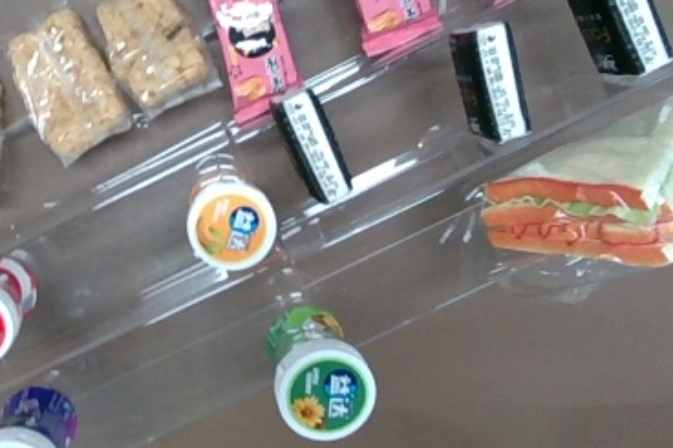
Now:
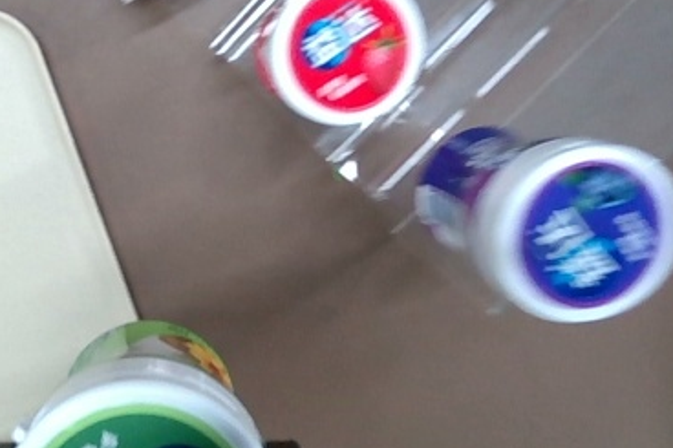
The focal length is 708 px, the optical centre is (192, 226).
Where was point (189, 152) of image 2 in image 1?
out of view
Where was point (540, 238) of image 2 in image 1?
out of view
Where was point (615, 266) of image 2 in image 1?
out of view
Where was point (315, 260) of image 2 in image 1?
hidden
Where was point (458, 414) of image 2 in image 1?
out of view
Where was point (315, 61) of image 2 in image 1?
out of view
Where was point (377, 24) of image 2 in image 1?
out of view
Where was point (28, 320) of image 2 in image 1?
out of view
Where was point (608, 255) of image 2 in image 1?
out of view
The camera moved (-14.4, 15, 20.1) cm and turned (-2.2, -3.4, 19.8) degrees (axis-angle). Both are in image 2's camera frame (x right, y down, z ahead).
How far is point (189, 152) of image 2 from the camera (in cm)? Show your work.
In image 1: out of view, so can't triangulate
Depth ≈ 43.4 cm
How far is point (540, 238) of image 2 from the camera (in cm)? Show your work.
In image 1: out of view, so can't triangulate
Depth ≈ 20.5 cm
